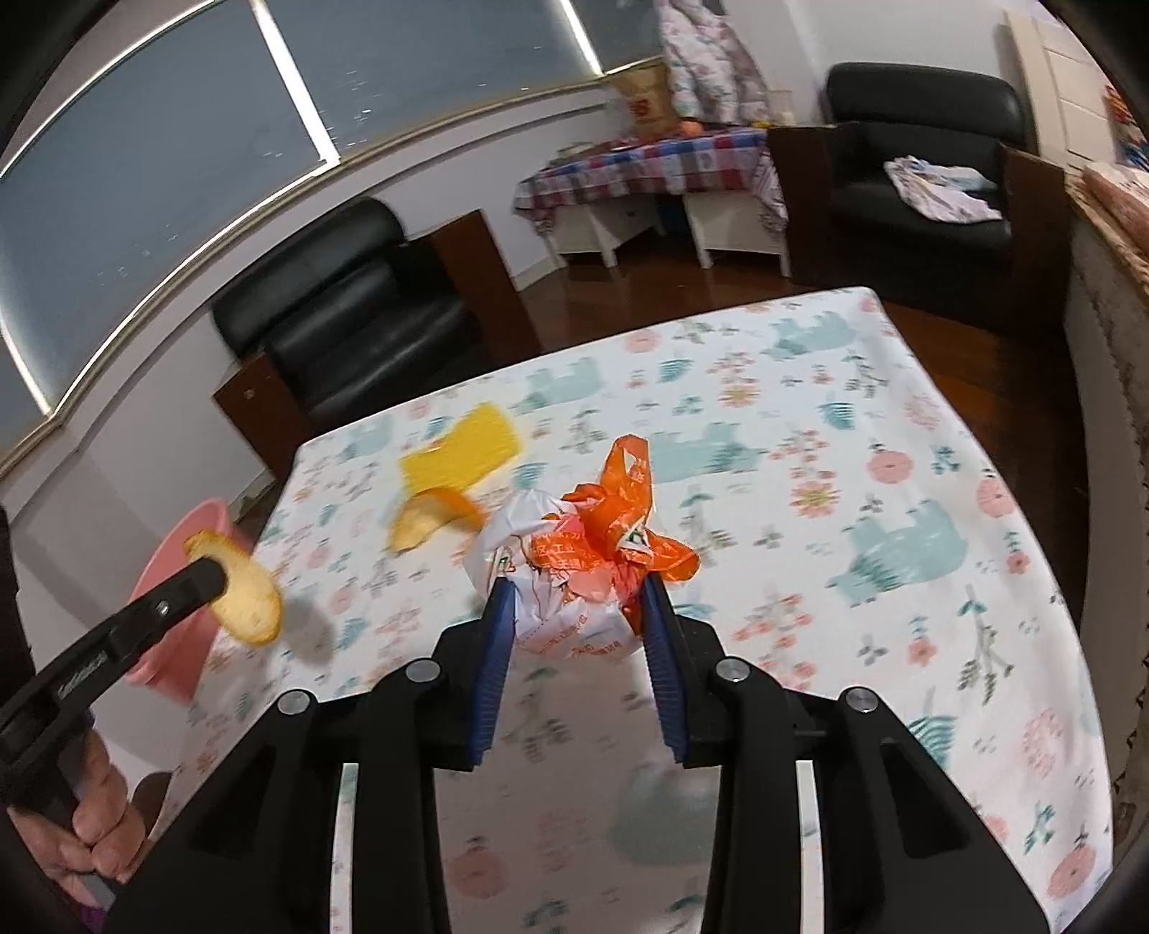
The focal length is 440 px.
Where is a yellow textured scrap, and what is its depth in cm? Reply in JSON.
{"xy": [480, 442], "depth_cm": 27.3}
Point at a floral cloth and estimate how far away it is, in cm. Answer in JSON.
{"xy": [863, 543], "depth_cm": 15.1}
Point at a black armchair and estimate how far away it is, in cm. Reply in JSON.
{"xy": [835, 192], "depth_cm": 91.3}
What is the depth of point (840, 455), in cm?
18.5
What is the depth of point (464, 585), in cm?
21.4
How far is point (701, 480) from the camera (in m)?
0.207
